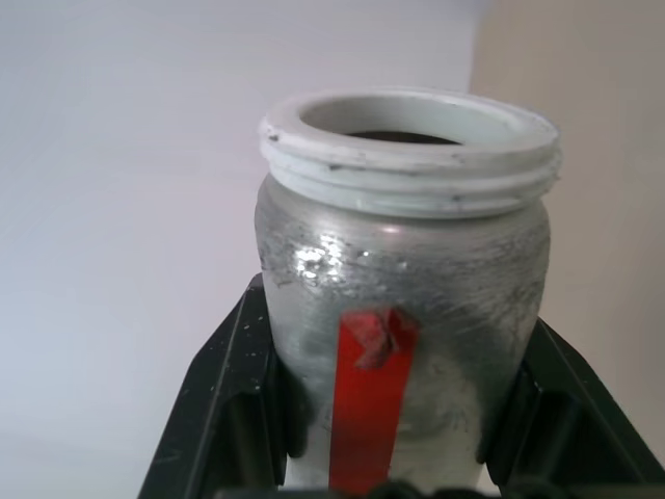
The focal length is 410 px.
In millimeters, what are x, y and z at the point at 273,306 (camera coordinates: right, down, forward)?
(-9, 8, 61)

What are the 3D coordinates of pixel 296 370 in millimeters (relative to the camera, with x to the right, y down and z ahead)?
(-5, 18, 61)

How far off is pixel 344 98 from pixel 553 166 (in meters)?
0.033

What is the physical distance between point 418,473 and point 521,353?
1.00 inches

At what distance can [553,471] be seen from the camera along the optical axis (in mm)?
62

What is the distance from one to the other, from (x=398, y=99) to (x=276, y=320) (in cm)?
4.1

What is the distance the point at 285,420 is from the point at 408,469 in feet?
0.071

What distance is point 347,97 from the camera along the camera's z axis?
0.067m

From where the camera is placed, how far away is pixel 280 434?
0.066 metres

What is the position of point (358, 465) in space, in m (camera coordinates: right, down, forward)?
(0.004, 0.034, 0.063)

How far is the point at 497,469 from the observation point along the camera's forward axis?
0.069 meters

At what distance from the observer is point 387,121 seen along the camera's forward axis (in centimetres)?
6.9

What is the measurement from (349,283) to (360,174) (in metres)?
0.014

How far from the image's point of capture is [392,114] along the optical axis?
0.069 meters

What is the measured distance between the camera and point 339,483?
6.6 centimetres

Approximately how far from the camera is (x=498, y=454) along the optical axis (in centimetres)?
6.9

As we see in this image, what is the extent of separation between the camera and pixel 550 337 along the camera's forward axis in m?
0.070

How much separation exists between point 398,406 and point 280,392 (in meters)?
0.020
